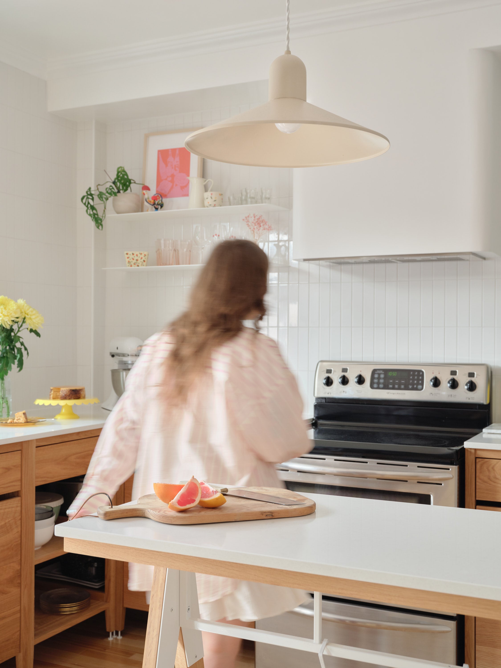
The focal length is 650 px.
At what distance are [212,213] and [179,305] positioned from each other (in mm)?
501

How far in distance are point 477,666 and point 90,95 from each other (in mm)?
2909

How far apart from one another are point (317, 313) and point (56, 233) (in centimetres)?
141

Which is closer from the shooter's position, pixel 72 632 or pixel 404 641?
pixel 404 641

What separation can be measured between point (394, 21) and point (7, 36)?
5.49 feet

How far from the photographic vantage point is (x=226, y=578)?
4.73 ft

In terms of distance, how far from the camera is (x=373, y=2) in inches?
99.2

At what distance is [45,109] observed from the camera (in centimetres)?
325

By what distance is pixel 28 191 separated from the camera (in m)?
3.14

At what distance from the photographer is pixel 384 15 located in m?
2.54

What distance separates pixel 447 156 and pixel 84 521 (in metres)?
1.89

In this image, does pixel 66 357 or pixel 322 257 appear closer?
pixel 322 257

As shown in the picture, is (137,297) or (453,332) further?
(137,297)

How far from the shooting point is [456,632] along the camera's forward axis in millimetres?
2076

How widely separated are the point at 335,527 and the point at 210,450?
0.43m

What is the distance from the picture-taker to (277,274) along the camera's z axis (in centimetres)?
310

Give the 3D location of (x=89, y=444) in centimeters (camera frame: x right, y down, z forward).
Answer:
(-64, 44, 258)

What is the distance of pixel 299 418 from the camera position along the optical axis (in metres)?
1.46

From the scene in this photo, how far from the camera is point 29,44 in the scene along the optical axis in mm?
2967

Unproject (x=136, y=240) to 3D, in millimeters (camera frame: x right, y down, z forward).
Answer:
(-600, -494, 3428)

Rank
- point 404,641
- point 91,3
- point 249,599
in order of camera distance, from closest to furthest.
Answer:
1. point 249,599
2. point 404,641
3. point 91,3

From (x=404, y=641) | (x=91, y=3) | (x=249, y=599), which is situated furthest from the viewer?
(x=91, y=3)

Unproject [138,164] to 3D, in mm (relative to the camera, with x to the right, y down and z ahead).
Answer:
(-588, -886, 3402)
